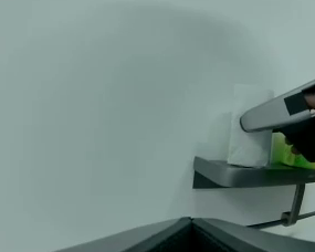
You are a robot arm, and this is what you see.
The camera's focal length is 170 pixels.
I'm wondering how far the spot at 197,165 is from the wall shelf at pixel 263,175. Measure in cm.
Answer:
9.5 centimetres
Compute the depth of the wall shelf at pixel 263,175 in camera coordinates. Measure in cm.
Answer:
15.0 centimetres
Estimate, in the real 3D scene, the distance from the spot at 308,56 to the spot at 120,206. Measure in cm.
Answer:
52.5 centimetres
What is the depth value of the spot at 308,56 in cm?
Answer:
30.0 centimetres
